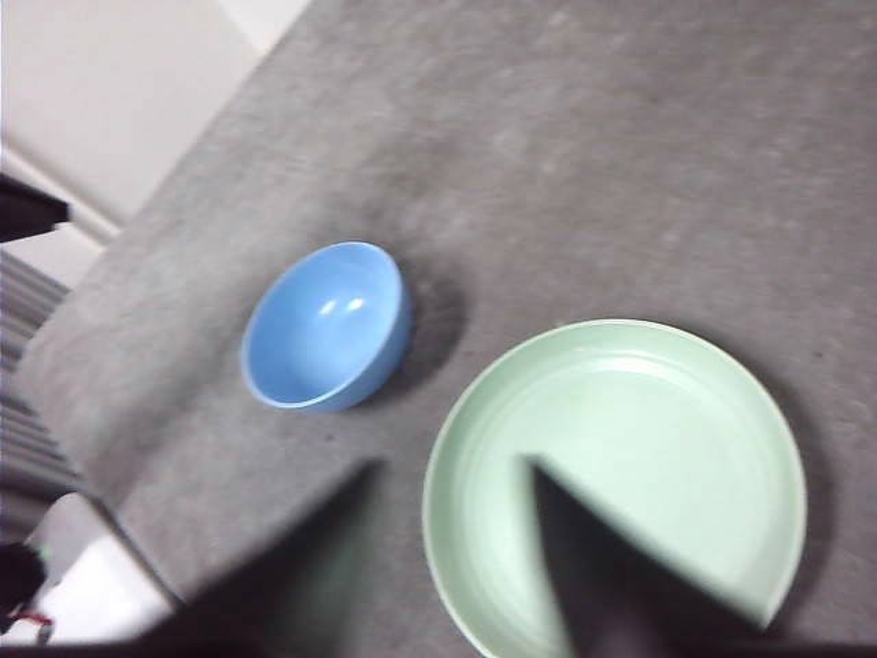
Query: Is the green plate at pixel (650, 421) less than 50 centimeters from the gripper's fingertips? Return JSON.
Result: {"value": true}
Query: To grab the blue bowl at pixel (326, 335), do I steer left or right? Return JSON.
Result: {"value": "left"}
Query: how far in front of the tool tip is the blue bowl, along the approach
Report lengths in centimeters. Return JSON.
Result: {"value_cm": 35.8}
